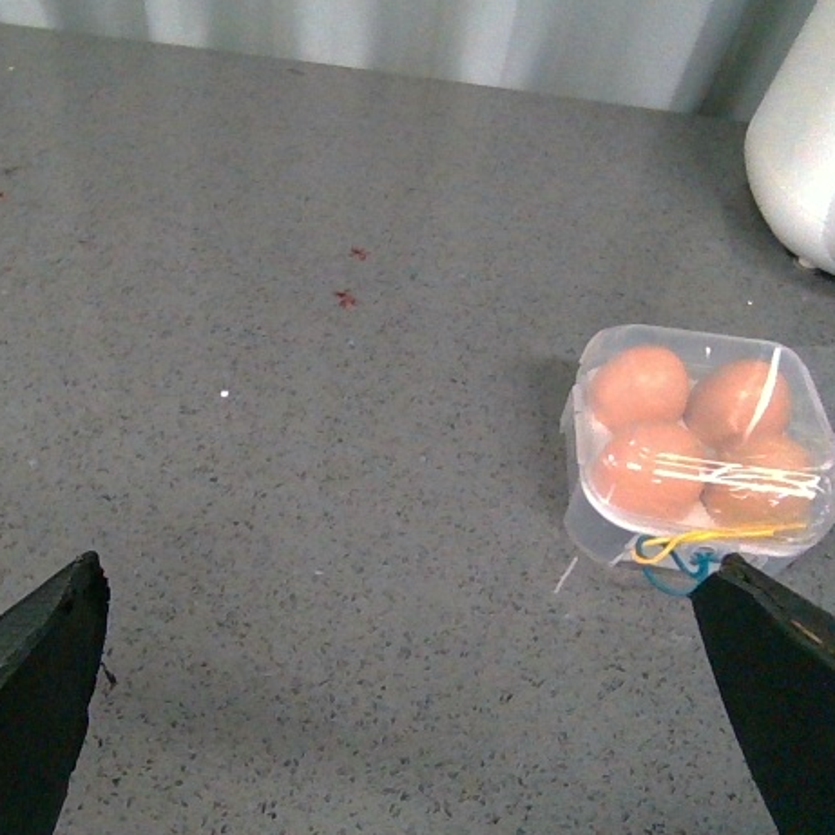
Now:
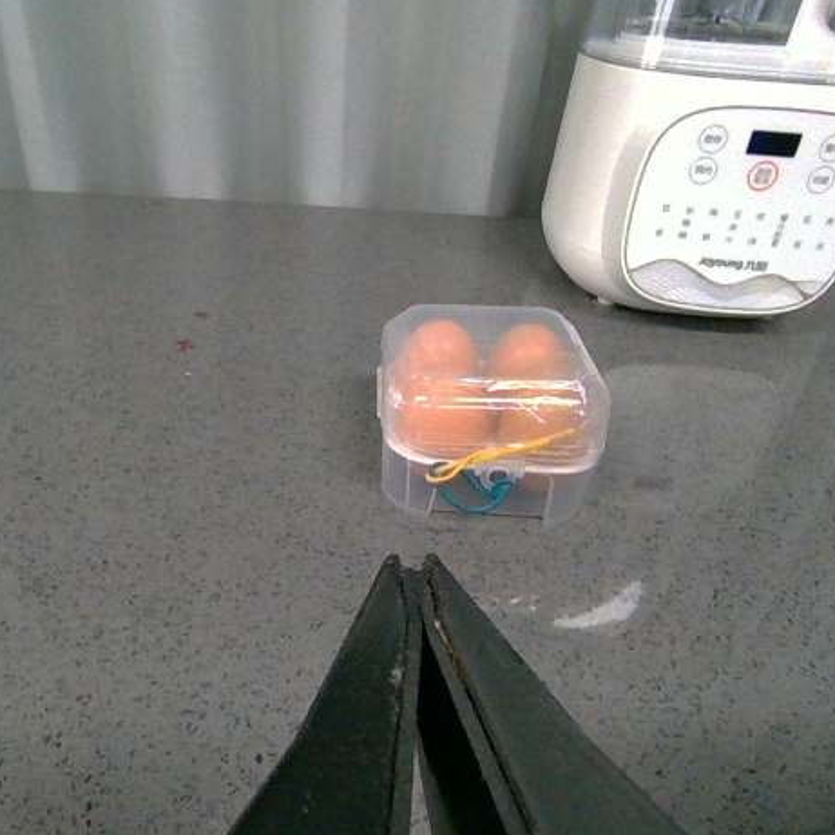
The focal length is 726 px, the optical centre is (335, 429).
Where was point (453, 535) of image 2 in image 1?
[639, 594]
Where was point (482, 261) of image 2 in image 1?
[663, 187]
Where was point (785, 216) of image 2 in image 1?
out of view
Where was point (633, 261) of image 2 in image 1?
out of view
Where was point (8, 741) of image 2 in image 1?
[227, 806]
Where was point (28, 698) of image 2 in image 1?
[239, 758]
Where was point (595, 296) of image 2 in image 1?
[796, 256]
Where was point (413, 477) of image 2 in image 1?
[607, 532]
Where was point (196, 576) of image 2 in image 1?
[384, 625]
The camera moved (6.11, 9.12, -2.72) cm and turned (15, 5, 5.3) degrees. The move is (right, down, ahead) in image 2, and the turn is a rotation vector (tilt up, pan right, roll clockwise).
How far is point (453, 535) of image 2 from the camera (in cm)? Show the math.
In image 1: (639, 594)
Lens distortion: small
With the camera's turn undone = (639, 594) rotated by (-15, -5, -5.3) degrees = (615, 772)
Shift in y = 772 − 535 = 237 px
Pixels from centre = 772 − 429 = 343 px
Depth = (focal length × move down − pixels from centre × move ahead) ÷ shift = (726 × 9.12 − 343 × (-2.72)) ÷ 237 = (6621.12 − (-932.96)) ÷ 237 = 7554.08 ÷ 237 = 31.9 cm
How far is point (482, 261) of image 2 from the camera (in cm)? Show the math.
In image 1: (663, 187)
Lens distortion: small
With the camera's turn undone = (663, 187) rotated by (-15, -5, -5.3) degrees = (561, 366)
Shift in y = 366 − 261 = 105 px
Pixels from centre = 366 − 429 = -63 px
Depth = (focal length × move down − pixels from centre × move ahead) ÷ shift = (726 × 9.12 − (-63) × (-2.72)) ÷ 105 = (6621.12 − 171.36) ÷ 105 = 6449.76 ÷ 105 = 61.4 cm
